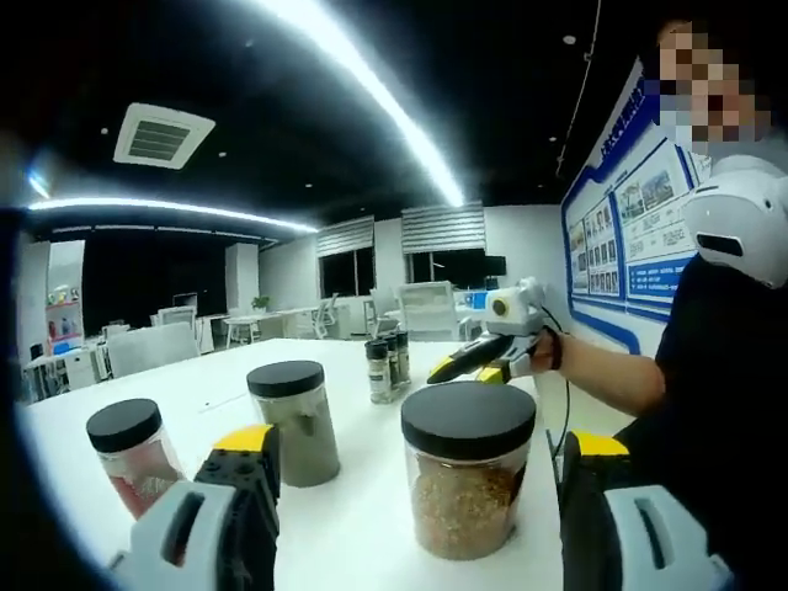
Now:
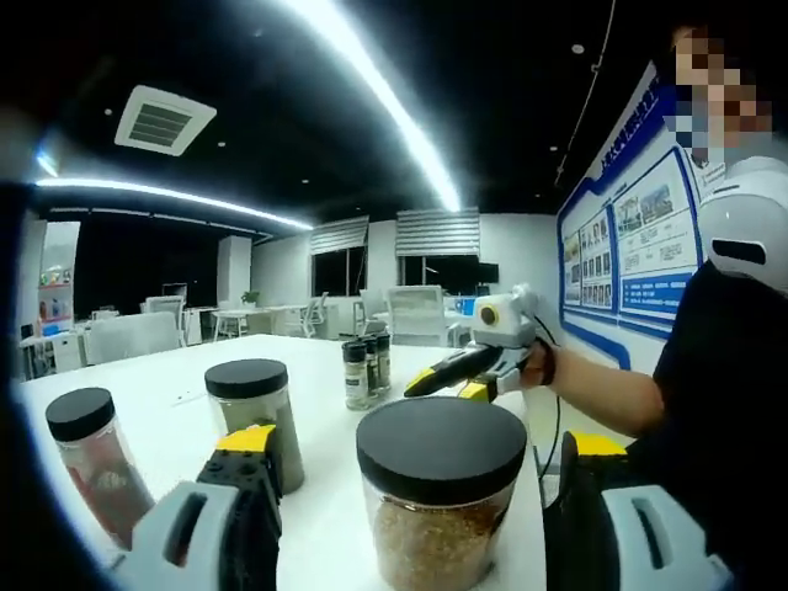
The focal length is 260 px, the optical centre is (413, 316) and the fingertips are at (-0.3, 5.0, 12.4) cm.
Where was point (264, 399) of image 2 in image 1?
[301, 397]
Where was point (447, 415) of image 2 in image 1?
[470, 393]
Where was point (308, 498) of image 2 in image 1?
[345, 484]
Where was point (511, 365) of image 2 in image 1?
[522, 350]
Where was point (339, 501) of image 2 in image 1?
[375, 484]
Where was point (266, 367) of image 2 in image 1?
[304, 367]
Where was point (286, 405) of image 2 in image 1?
[324, 401]
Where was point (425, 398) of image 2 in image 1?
[447, 383]
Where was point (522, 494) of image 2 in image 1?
[536, 470]
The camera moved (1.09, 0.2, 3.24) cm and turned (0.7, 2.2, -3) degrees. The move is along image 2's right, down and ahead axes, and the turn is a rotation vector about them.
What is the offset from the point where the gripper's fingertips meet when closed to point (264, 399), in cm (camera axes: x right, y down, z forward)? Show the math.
In image 1: (301, 397)
Lens distortion: too large to triangulate
Depth by eye ~ 18.0 cm
Right of the camera ~ -12.3 cm
Down from the camera ~ 6.8 cm
Offset = (right, down, depth) - fingertips = (-12.3, 6.8, 18.0) - (-0.3, 5.0, 12.4) = (-12.0, 1.8, 5.6) cm
Between the fingers? no
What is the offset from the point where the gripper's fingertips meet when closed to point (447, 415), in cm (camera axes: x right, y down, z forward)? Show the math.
In image 1: (470, 393)
Lens distortion: too large to triangulate
Depth by eye ~ 13.4 cm
Right of the camera ~ 1.9 cm
Down from the camera ~ 5.4 cm
Offset = (right, down, depth) - fingertips = (1.9, 5.4, 13.4) - (-0.3, 5.0, 12.4) = (2.2, 0.4, 1.0) cm
Between the fingers? maybe
